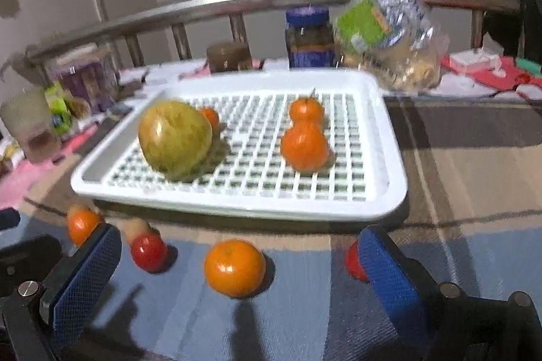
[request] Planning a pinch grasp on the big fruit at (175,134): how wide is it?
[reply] A grasp on the big fruit at (175,134) requires a jaw opening of about 7.1 centimeters.
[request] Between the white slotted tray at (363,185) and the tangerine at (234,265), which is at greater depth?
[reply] Between the white slotted tray at (363,185) and the tangerine at (234,265), the object deeper in the scene is the white slotted tray.
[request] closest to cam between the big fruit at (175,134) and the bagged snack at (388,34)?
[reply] In the depth comparison of the big fruit at (175,134) and the bagged snack at (388,34), the closer one is the big fruit.
